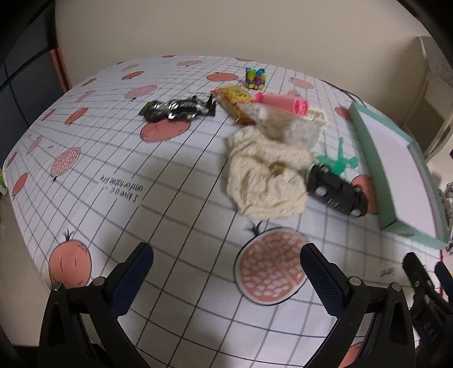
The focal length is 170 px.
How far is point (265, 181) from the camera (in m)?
0.14
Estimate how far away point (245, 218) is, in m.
0.14
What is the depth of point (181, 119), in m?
0.22
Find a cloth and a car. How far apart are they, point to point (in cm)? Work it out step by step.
Cloth: pixel (266, 187), depth ≈ 13.7 cm
Car: pixel (346, 198), depth ≈ 13.2 cm
Gap across the image ≈ 8.0 cm
Depth gap = 13.7 - 13.2 = 0.5 cm
Distance = sqrt(gap across the image^2 + depth gap^2) = sqrt(8.0^2 + 0.5^2) = 8.0 cm
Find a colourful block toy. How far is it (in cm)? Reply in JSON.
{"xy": [255, 78], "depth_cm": 27.4}
